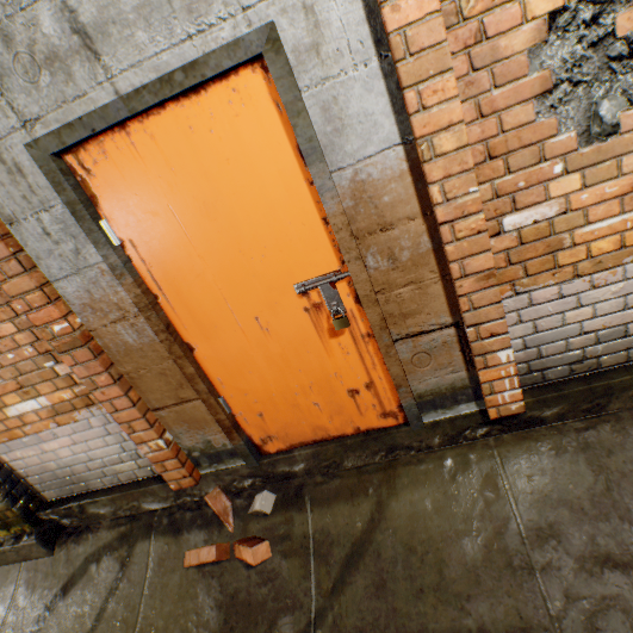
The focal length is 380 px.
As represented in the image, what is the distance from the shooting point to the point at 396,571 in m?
2.20

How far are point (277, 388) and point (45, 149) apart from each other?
5.47 ft

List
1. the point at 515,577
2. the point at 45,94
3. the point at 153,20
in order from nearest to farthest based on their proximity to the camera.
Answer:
the point at 153,20 < the point at 45,94 < the point at 515,577

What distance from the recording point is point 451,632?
192 cm

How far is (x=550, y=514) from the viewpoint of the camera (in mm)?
2044

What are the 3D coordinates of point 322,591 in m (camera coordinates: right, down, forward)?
(0.04, 1.62, 2.30)

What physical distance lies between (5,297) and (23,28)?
1.45m

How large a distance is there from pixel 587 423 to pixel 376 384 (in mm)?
1263

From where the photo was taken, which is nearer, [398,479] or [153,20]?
[153,20]

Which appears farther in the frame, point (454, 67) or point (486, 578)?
point (486, 578)

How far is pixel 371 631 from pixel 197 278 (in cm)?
210

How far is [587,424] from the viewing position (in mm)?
2174

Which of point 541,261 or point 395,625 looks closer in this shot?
point 541,261

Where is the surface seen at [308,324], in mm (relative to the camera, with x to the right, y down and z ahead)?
(-41, 43, 2152)

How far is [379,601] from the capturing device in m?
2.15

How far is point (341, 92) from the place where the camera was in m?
1.55

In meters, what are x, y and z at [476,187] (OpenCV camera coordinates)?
(0.69, -0.56, 1.59)

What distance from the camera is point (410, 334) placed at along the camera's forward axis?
2.08 m

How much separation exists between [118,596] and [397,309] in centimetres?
280

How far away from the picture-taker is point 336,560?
2.36m

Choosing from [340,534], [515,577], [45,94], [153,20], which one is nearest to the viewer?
[153,20]

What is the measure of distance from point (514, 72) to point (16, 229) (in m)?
2.47

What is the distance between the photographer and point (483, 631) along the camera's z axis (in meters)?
1.87
